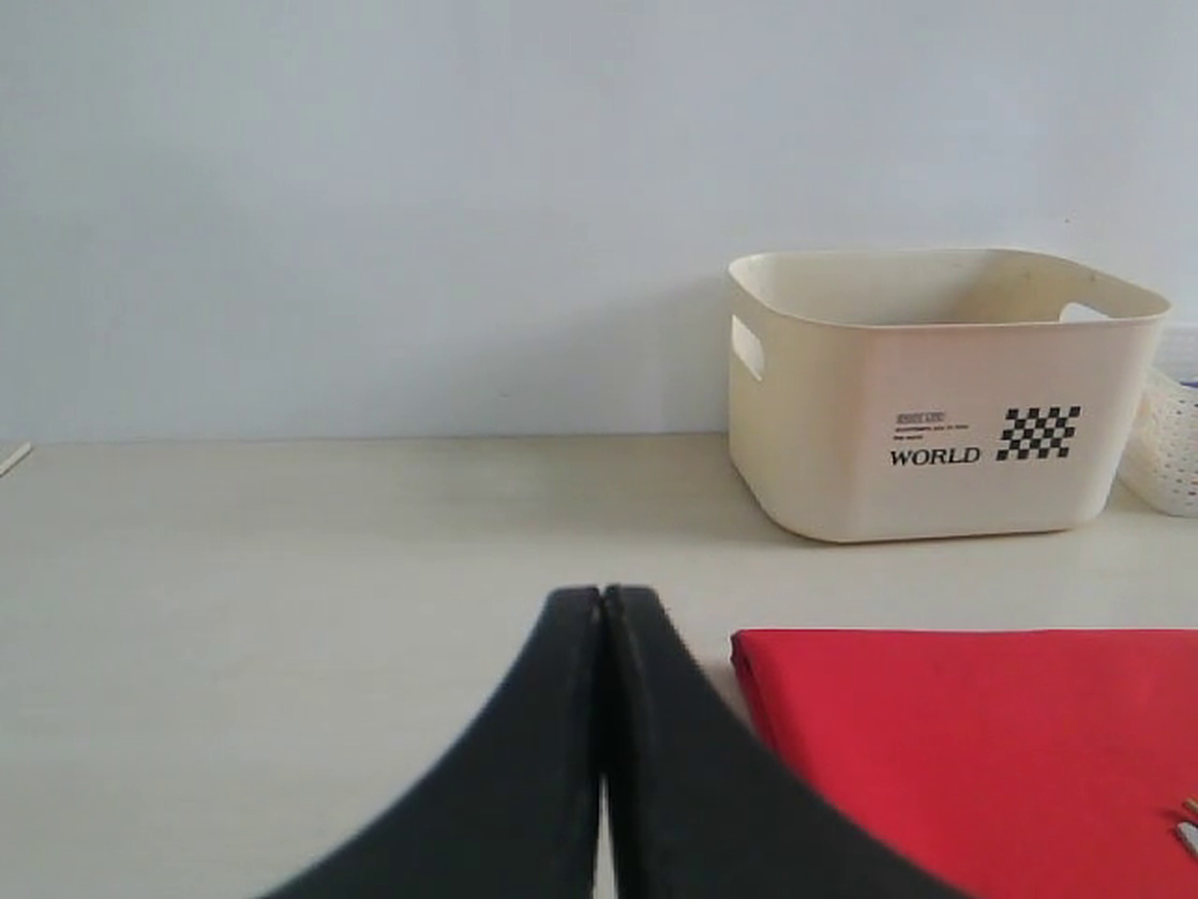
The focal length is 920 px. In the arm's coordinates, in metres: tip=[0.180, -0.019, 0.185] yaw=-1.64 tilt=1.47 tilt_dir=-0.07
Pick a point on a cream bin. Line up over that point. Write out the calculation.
Cream bin: at (938, 405)
Where the gripper would land: below the picture
Error right in the picture: about 0.193 m
Error up in the picture: about 0.378 m
Picture right, in the arm's axes = (cos(yaw), sin(yaw)) = (cos(-1.64), sin(-1.64)) = (-0.069, -0.998)
Picture up, in the arm's axes = (-sin(yaw), cos(yaw)) = (0.998, -0.069)
Move = error right * picture right + error up * picture up = 0.193 * (-0.069, -0.998) + 0.378 * (0.998, -0.069) = (0.364, -0.219) m
New position = tip + move = (0.180, -0.019) + (0.364, -0.219) = (0.544, -0.238) m
Distance to move = sqrt(0.364^2 + (-0.219)^2) = 0.425 m
Lined up before moving (within 0.02 m)? 0.425 >= 0.02, so no
